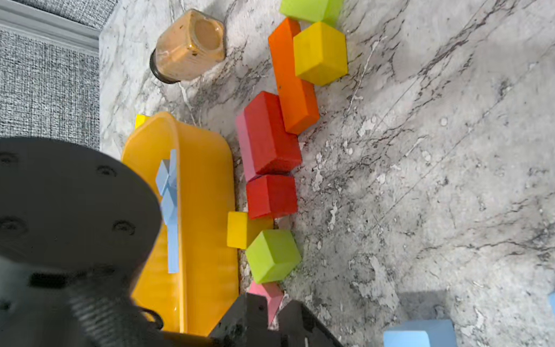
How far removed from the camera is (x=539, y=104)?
0.168 metres

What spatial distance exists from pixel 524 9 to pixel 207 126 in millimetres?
352

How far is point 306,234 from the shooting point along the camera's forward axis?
29.9 cm

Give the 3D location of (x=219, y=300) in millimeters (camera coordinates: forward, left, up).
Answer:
(340, 51, -110)

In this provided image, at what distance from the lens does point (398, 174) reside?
23.2 cm

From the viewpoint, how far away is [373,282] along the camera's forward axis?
9.45 inches

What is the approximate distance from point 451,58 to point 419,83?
0.94 inches

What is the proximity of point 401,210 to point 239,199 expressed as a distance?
199mm

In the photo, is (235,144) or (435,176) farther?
(235,144)

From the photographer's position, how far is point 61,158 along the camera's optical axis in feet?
0.445

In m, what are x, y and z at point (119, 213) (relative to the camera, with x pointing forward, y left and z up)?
(0.128, 0.050, -0.013)

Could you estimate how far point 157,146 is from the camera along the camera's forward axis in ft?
1.482

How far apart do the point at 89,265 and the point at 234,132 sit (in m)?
0.301

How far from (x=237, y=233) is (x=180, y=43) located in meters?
0.212

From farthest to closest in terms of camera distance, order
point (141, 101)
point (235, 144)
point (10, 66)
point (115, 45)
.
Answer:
point (10, 66) > point (115, 45) > point (141, 101) > point (235, 144)

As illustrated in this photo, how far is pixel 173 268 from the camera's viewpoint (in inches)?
17.92

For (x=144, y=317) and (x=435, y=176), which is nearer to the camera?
(x=144, y=317)

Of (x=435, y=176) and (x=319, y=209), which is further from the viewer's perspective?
(x=319, y=209)

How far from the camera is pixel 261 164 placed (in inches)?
12.13

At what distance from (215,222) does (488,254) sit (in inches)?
9.65

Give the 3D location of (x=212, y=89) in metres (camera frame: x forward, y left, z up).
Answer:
(0.451, 0.072, 0.091)

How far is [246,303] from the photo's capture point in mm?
194

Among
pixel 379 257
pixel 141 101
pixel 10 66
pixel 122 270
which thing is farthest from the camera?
pixel 10 66
